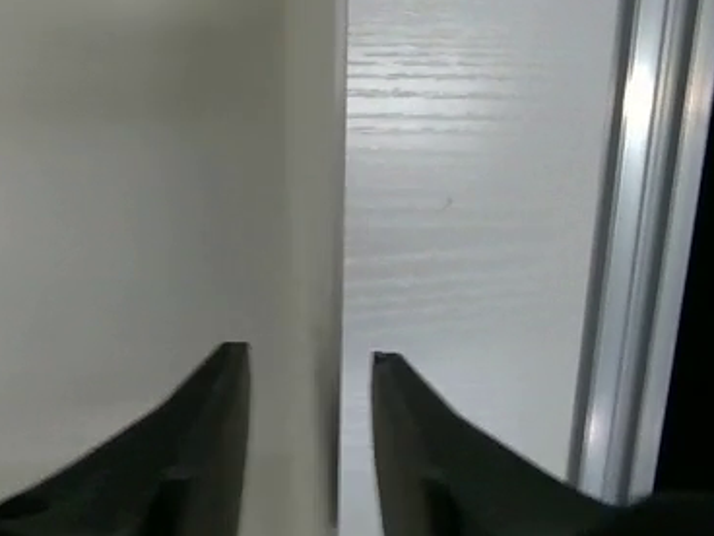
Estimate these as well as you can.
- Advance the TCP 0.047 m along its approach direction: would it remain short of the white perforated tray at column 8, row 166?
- yes
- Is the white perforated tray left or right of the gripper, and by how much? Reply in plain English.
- Compared with the fingertips, the white perforated tray sits off to the side by 0.080 m left.
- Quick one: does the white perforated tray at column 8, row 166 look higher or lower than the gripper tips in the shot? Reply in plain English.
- The white perforated tray at column 8, row 166 is higher in the shot.
